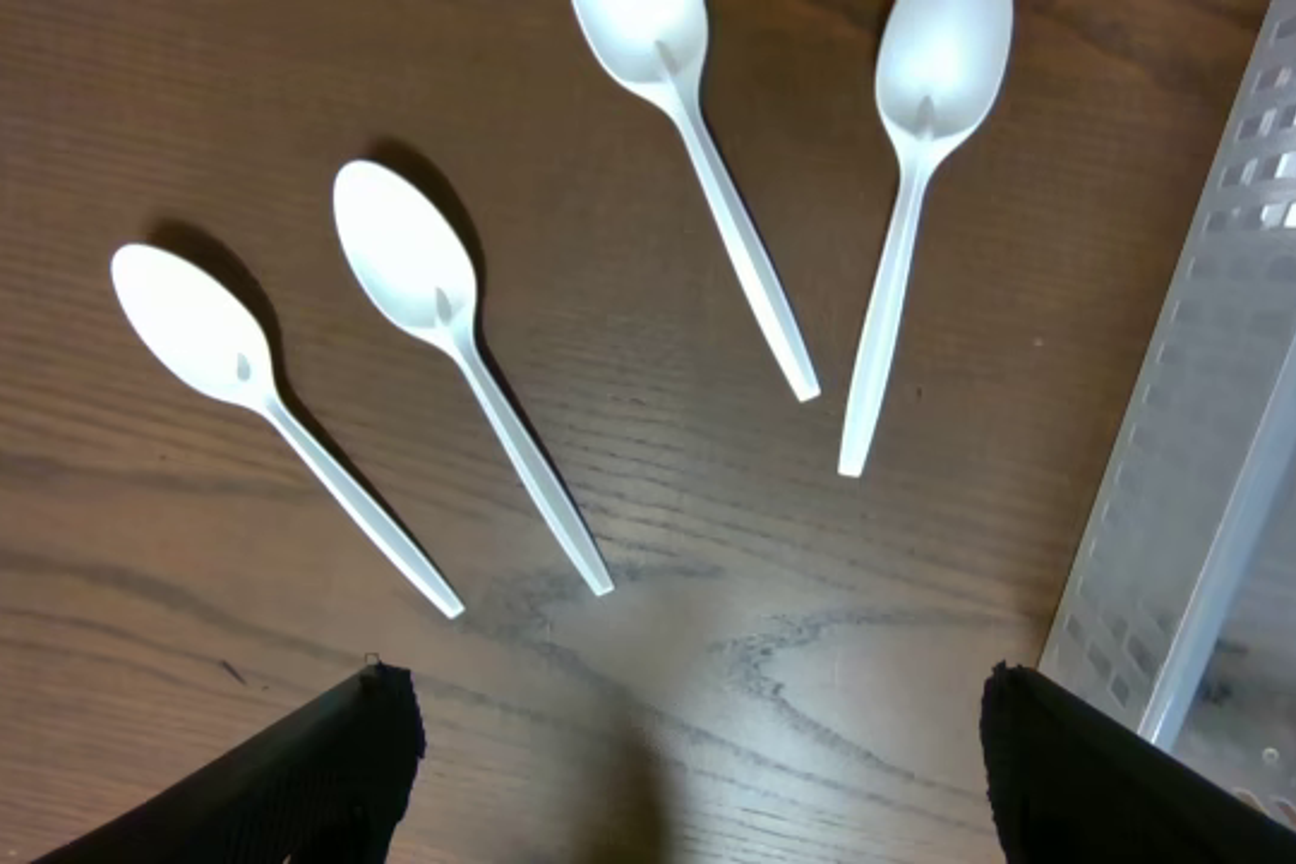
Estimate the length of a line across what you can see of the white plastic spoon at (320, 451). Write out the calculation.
Physical size ≈ 14.9 cm
Endpoints: (119, 250), (433, 564)
Size in pixels = √((433 - 119)² + (564 - 250)²) = 444 px
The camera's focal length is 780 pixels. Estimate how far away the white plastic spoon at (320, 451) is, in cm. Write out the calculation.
Depth = focal length · physical size / size in pixels = 780 · 14.9 / 444 = 26.2 cm
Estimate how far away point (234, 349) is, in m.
0.27
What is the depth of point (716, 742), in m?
0.30
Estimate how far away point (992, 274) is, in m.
0.25
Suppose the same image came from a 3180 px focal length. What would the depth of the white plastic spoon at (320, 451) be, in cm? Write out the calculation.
Depth = focal length · physical size / size in pixels = 3180 · 14.9 / 444 = 106.7 cm
